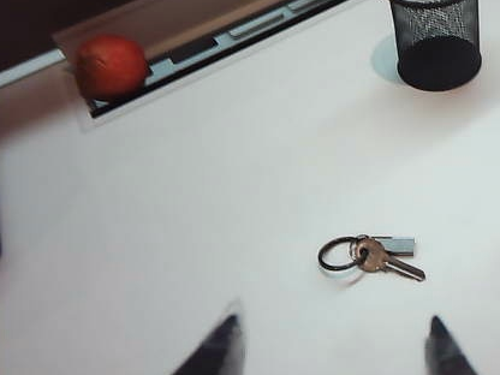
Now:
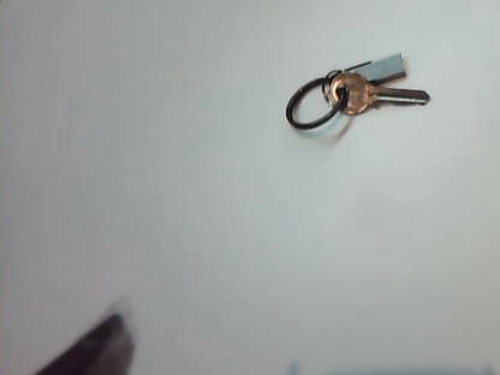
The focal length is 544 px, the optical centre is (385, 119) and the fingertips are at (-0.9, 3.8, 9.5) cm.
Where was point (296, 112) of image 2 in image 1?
[326, 255]
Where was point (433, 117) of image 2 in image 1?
[423, 290]
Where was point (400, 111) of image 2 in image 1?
[401, 280]
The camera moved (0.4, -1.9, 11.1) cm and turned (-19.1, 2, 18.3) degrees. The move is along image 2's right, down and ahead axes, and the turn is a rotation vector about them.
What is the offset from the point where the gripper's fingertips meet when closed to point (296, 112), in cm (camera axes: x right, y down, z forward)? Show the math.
Match in image 1: (326, 255)
Lens distortion: small
With the camera's turn undone = (326, 255) rotated by (19.1, -2, -18.3) degrees = (325, 88)
Disparity in x = 325 - 296 = 29 px
Pixels from centre = 325 - 385 = -60 px
Depth = (focal length × move right - pixels from centre × move ahead) / disparity = (544 × 0.4 - (-60) × 11.1) / 29 = (217.6 - (-666)) / 29 = 883.6 / 29 = 30.5 cm
Right of the camera = (x - centre x) × depth / focal length = (296 - 385) × 30.5 / 544 = -5.0 cm
Down from the camera = (y - centre y) × depth / focal length = (112 - 119) × 30.5 / 544 = -0.4 cm
From the fingertips = (right, down, depth) - fingertips = (-5.0, -0.4, 30.5) - (-0.9, 3.8, 9.5) = (-4.1, -4.2, 21.0) cm
Would the fingertips close on that exact spot? no
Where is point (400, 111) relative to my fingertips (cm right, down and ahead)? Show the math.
Match in image 1: (401, 280)
Lens distortion: small
With the camera's turn undone = (401, 280) rotated by (19.1, -2, -18.3) degrees = (401, 87)
Disparity in y = 87 - 111 = -24 px
Pixels from centre = 87 - 119 = -32 px
Depth = (focal length × move down - pixels from centre × move ahead) / disparity = (544 × (-1.9) - (-32) × 11.1) / (-24) = (-1033.6 - (-355.2)) / (-24) = -678.4 / (-24) = 28.3 cm
Right of the camera = (x - centre x) × depth / focal length = (400 - 385) × 28.3 / 544 = 0.8 cm
Down from the camera = (y - centre y) × depth / focal length = (111 - 119) × 28.3 / 544 = -0.4 cm
From the fingertips = (right, down, depth) - fingertips = (0.8, -0.4, 28.3) - (-0.9, 3.8, 9.5) = (1.7, -4.2, 18.8) cm
Would the fingertips close on that exact spot? no
